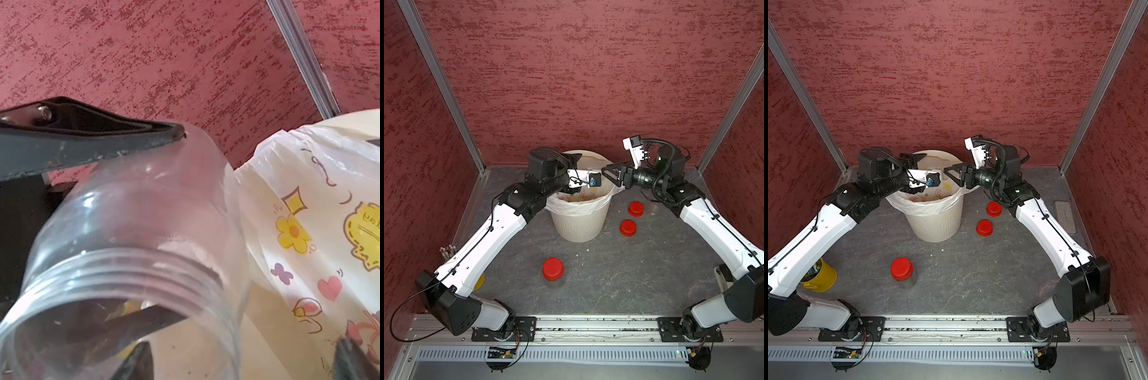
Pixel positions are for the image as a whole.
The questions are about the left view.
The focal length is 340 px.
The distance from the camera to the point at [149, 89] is 678 mm.
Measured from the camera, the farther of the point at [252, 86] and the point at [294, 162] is the point at [252, 86].
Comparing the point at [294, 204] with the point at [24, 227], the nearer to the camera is the point at [24, 227].
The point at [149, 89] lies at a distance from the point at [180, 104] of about 68 mm.
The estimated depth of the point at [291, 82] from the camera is 763 mm.
